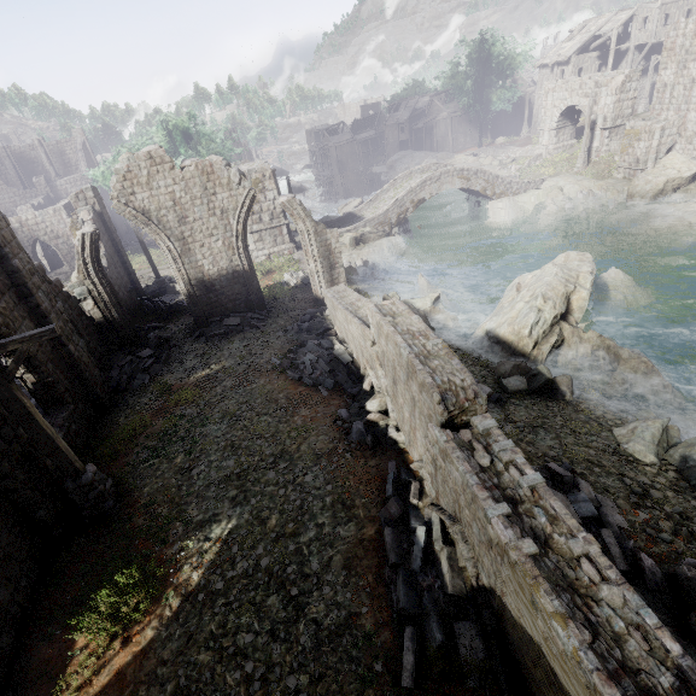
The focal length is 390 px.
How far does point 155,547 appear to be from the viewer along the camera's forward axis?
8104 millimetres

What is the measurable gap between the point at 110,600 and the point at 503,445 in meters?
7.53

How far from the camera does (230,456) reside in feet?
33.2

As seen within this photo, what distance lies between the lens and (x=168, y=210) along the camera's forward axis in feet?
51.2

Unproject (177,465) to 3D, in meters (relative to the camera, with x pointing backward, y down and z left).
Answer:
(-10.26, 3.15, 4.58)

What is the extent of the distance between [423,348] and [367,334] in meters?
2.72

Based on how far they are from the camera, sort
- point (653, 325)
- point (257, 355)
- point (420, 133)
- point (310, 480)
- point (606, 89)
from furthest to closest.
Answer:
1. point (420, 133)
2. point (606, 89)
3. point (653, 325)
4. point (257, 355)
5. point (310, 480)

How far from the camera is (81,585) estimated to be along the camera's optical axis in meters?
7.63

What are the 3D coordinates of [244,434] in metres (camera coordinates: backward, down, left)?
(-10.82, 2.46, 2.94)

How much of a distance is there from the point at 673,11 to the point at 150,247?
183 ft

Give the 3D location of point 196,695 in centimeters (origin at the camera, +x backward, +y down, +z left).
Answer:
(-564, 520, 228)

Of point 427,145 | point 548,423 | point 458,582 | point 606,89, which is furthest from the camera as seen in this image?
point 427,145

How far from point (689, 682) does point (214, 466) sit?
9.24 meters

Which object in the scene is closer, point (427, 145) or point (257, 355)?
point (257, 355)

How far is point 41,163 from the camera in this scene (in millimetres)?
52472

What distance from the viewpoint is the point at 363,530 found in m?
7.46

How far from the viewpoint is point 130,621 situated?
6.70 meters

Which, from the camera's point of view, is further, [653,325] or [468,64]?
[468,64]

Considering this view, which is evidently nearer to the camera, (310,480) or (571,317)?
(310,480)

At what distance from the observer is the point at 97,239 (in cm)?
1533

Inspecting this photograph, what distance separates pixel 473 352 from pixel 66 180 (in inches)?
2146

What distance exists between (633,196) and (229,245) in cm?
2772

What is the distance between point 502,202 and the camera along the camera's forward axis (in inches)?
1315
